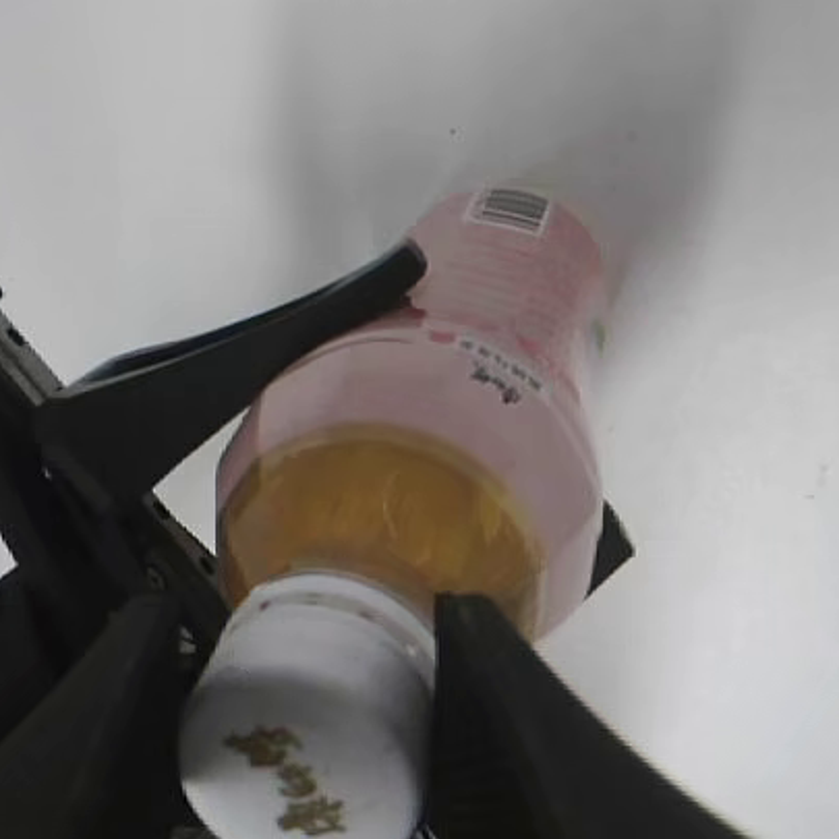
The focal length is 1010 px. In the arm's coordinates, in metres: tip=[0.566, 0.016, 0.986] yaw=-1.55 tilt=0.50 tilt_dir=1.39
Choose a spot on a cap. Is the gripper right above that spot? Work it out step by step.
Cap: at (301, 742)
Where the gripper would land: (312, 667)
Gap right in the picture ≈ 0.004 m
Gap up in the picture ≈ -0.002 m
Picture right, in the arm's axes = (cos(yaw), sin(yaw)) = (cos(-1.55), sin(-1.55)) = (0.021, -1.000)
Picture up, in the arm's axes = (-sin(yaw), cos(yaw)) = (1.000, 0.021)
Move = gap right · picture right + gap up · picture up = 0.004 · (0.021, -1.000) + (-0.002) · (1.000, 0.021) = (-0.002, -0.004) m
New position = tip + move = (0.566, 0.016) + (-0.002, -0.004) = (0.564, 0.012) m
Length of the move = √((-0.002)² + (-0.004)²) = 0.004 m
Lined up (within 0.02 m)? 0.004 < 0.02, so yes
